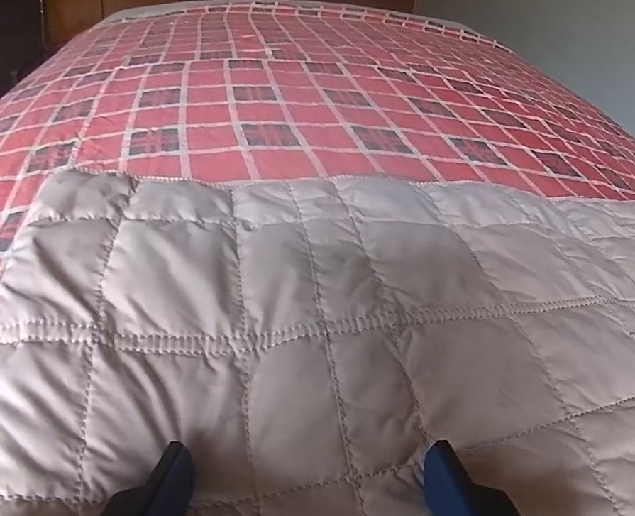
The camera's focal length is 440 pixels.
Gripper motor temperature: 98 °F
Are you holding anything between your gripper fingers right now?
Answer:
No, the gripper's fingers are apart with nothing held between them.
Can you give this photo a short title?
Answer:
Neatly Layered Bed Covers
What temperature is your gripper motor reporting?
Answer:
98 °F
which one is more distant the spot at (447, 268) or the spot at (262, 186)
Answer in JSON.
Answer:
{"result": "spot at (262, 186)"}
Tell me the distance between the camera and the spot at (516, 28). In cm, please. Answer in JSON.
Answer:
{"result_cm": 153.4}
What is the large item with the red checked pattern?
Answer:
A bedspread
I wonder if the red plaid bedspread at (309, 86) is further away from the camera than the beige quilted padded garment at (377, 348). Answer in JSON.
Answer:
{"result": true}
In this image, which is closer: the spot at (101, 350) or the spot at (362, 238)? Answer in JSON.
Answer:
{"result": "spot at (101, 350)"}
